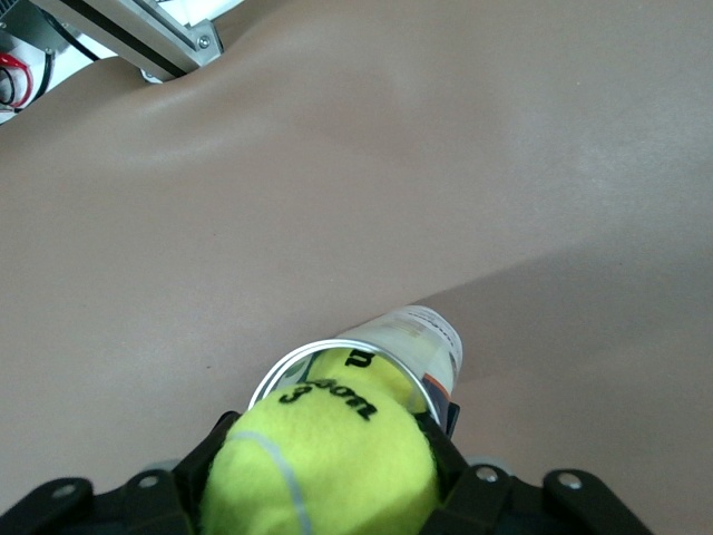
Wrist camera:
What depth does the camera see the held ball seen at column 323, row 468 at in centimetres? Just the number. 10.3
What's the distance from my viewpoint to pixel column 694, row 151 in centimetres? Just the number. 31.1
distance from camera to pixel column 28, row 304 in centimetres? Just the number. 44.6
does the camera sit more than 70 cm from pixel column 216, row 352 no
